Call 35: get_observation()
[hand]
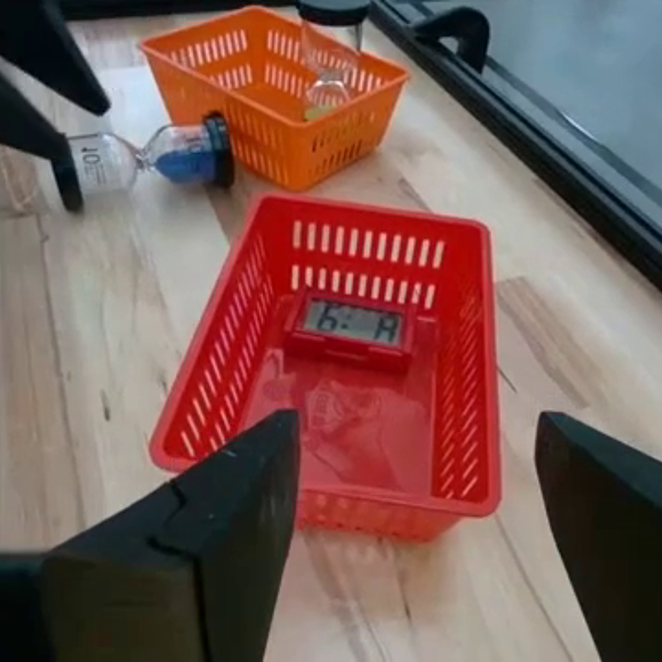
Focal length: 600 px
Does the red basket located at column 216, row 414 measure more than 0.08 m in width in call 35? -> yes
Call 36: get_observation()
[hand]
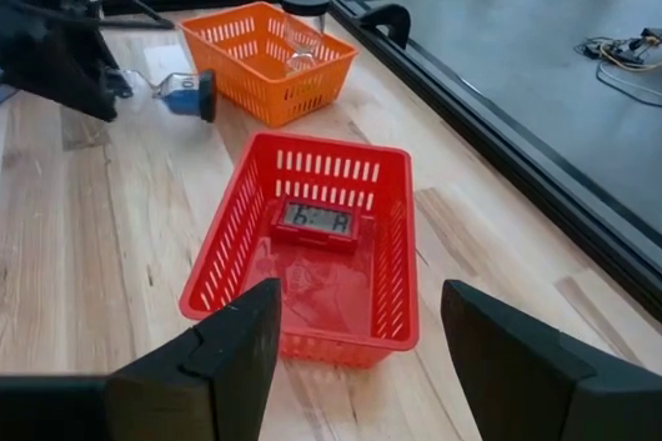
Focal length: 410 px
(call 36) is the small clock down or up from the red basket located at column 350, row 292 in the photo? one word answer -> up
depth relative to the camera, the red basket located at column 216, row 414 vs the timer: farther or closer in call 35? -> closer
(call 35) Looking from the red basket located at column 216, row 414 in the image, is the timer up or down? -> up
